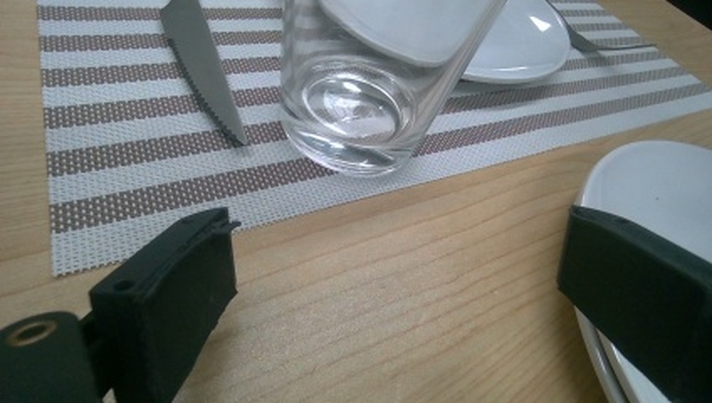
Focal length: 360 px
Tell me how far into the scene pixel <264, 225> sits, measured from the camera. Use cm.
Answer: 12.8 cm
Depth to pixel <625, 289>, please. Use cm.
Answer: 7.7 cm
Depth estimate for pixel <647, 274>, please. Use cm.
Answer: 7.2 cm
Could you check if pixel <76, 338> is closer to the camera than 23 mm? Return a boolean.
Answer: false
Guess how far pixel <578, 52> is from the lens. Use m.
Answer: 0.283 m
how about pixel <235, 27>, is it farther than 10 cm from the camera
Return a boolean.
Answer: true
